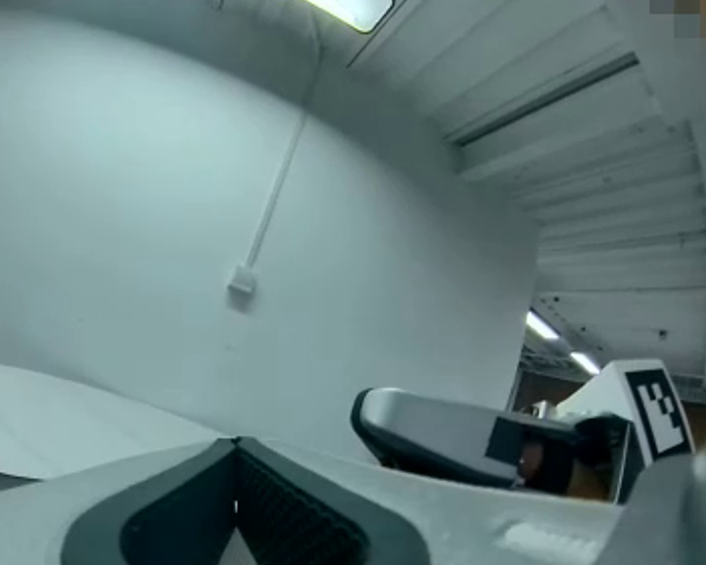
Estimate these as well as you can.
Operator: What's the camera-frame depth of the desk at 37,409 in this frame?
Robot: About 45.1 cm from the camera.
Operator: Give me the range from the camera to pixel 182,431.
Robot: It's roughly 82.5 cm from the lens.
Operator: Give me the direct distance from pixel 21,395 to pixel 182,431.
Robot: I'd say 52.2 cm.
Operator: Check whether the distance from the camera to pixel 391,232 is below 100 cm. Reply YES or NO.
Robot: NO
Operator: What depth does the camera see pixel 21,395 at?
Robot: I'd say 44.8 cm.
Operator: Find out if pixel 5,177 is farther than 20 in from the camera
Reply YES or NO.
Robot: YES
